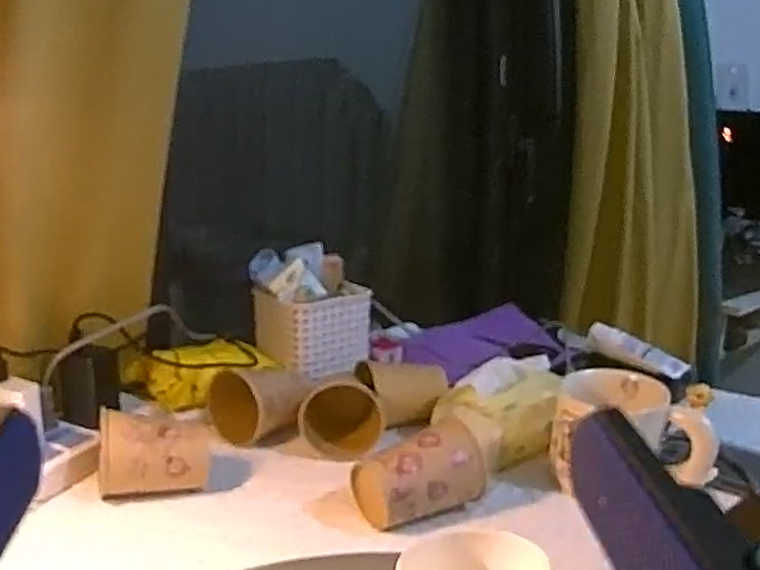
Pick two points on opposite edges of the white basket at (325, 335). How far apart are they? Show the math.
Physical size ≈ 12.1 cm
Edges: (255, 335), (368, 329)
Size in pixels = √((368 - 255)² + (335 - 329)²) = 113 px
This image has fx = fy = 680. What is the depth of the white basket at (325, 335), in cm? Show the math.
Distance = focal length · physical size / size in pixels = 680 · 12.1 / 113 = 72.8 cm
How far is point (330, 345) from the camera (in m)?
0.697
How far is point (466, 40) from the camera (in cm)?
130.5
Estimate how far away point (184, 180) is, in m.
0.879
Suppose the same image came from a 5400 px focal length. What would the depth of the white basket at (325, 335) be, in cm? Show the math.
Distance = focal length · physical size / size in pixels = 5400 · 12.1 / 113 = 578.2 cm
